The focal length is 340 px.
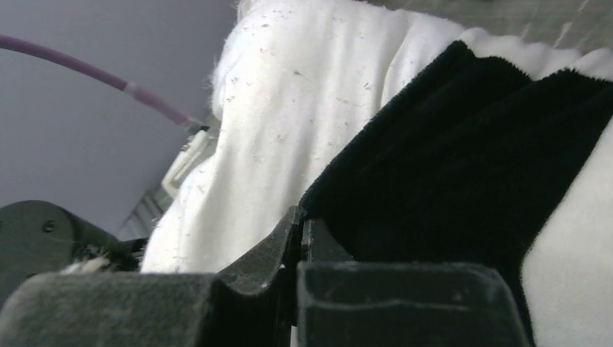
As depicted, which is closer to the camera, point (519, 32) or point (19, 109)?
point (519, 32)

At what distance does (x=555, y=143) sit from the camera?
0.146 meters

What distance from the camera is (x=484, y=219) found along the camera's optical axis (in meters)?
0.151

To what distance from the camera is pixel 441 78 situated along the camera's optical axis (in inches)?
6.46

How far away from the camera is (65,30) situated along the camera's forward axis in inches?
20.47

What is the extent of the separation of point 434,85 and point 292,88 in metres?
0.074

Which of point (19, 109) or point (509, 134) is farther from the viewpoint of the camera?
point (19, 109)

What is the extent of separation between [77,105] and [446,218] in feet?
2.031

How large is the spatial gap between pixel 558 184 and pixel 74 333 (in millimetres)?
170

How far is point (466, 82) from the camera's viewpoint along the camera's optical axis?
16.1 cm

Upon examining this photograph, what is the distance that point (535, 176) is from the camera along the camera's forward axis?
5.76 inches

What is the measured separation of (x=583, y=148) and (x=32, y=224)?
26.7 centimetres

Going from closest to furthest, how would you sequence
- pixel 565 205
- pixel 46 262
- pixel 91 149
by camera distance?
pixel 565 205 < pixel 46 262 < pixel 91 149

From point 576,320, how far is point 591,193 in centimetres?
5.0

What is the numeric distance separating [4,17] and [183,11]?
9.69 inches

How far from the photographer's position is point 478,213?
0.501 feet

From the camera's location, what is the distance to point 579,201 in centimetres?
13.4

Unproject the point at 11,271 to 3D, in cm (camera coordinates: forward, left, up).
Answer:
(17.1, 14.3, -4.8)

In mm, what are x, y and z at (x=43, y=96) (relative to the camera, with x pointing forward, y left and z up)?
(538, 404, 118)

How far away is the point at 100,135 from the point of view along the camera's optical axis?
2.009 feet

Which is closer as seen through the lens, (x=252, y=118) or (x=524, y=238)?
(x=524, y=238)

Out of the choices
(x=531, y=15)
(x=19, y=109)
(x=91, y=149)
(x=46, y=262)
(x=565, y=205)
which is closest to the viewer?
(x=565, y=205)

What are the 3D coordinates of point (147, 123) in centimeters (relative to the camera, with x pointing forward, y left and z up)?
(65.5, 30.0, 9.4)
